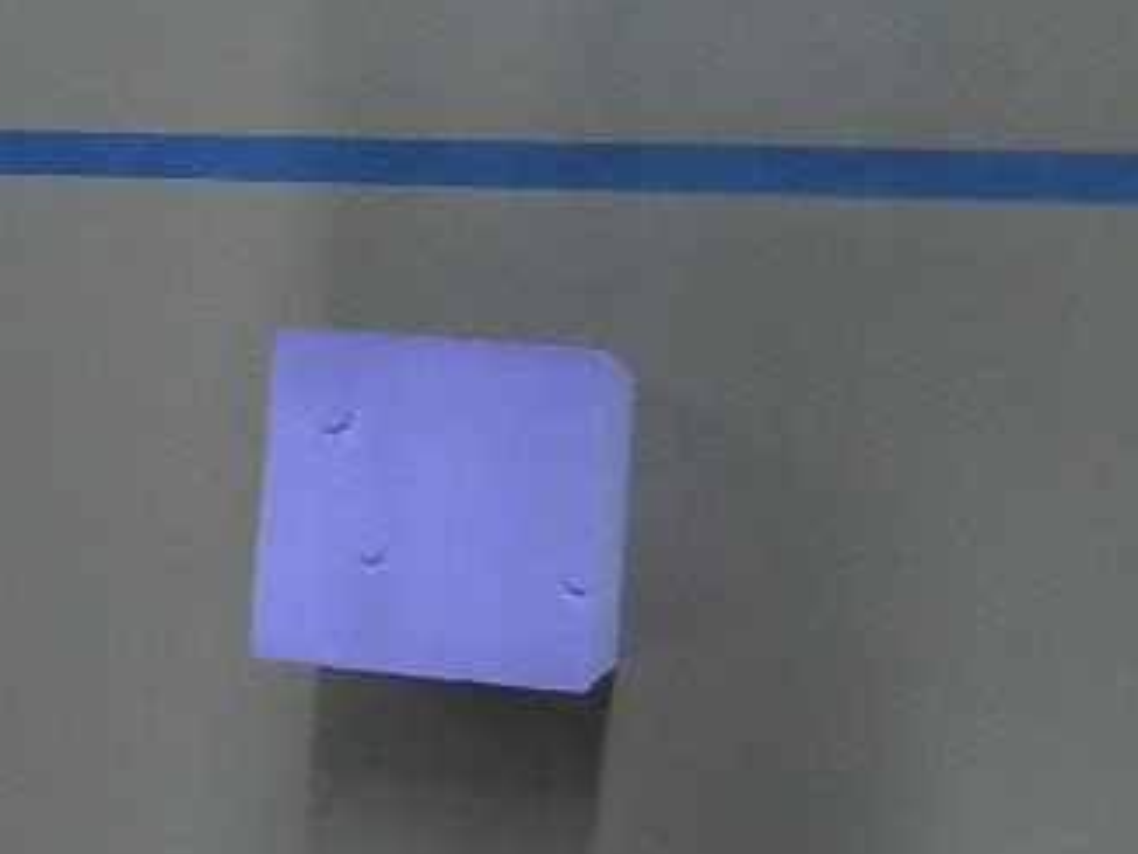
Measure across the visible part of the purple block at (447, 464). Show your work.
True size ≈ 5.9 cm
Edge pixels: (431, 673), (457, 341)
Apparent size = √((457 - 431)² + (673 - 341)²) = 333 px
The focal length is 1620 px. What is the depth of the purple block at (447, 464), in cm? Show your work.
Distance from the camera = focal length · true size / apparent size = 1620 · 5.9 / 333 = 28.7 cm
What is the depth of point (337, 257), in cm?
35.2
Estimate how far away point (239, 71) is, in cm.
35.7
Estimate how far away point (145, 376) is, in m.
0.360
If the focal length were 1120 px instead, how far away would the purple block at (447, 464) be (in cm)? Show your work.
Distance from the camera = focal length · true size / apparent size = 1120 · 5.9 / 333 = 19.8 cm
